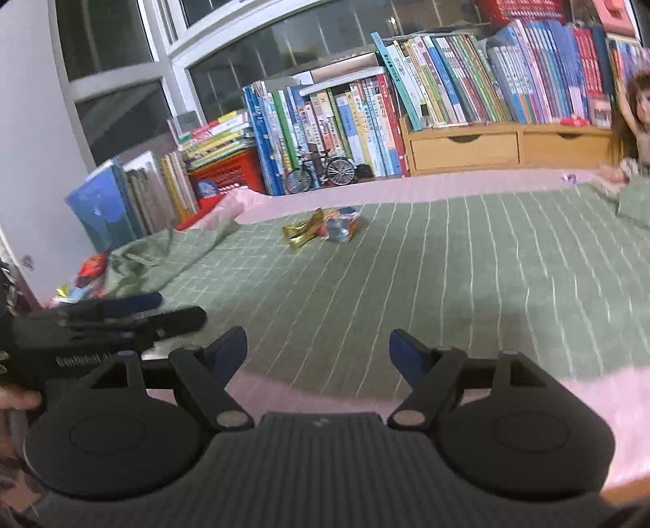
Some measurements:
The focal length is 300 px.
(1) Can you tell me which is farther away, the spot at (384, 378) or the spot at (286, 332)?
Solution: Of the pair the spot at (384, 378) and the spot at (286, 332), the one farther out is the spot at (286, 332).
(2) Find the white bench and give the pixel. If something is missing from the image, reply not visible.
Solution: not visible
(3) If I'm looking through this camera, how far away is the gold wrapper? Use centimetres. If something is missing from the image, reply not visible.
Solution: Seen from the camera, the gold wrapper lies at a depth of 44.7 centimetres.
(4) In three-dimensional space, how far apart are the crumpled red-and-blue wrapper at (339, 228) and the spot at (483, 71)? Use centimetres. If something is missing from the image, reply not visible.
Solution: The crumpled red-and-blue wrapper at (339, 228) and the spot at (483, 71) sit about 48.2 centimetres from each other.
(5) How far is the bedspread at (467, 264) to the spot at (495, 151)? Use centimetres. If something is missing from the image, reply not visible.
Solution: The bedspread at (467, 264) and the spot at (495, 151) are 36.6 centimetres apart.
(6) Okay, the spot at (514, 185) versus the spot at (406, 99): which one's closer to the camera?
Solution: Of the spot at (514, 185) and the spot at (406, 99), the one in front from the camera's view is the spot at (514, 185).
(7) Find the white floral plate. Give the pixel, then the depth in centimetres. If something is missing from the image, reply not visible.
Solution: not visible
